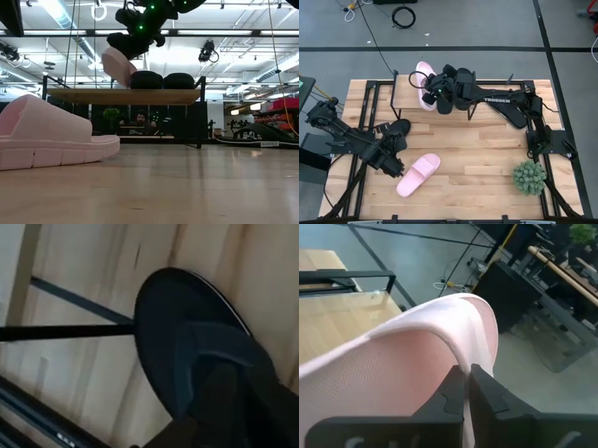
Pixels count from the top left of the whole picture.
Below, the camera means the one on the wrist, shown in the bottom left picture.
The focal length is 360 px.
[request] I'd like to know the distance between the black flip-flop @ [193, 346] and the spot at pixel [155, 266]. Reply in plain English.
[reply] It comes to 12.2 cm.
[request] How far is the black flip-flop @ [193, 346] from where the picture was taken? Reply in plain English.
[reply] Depth: 26.7 cm.
[request] Along the viewing direction, how far away is the spot at pixel [27, 390]? Reply in plain English.
[reply] Depth: 48.5 cm.
[request] Could you tell me how far apart the spot at pixel [27, 390] and the spot at pixel [47, 336] really are? Reply in plain English.
[reply] About 22.7 cm apart.
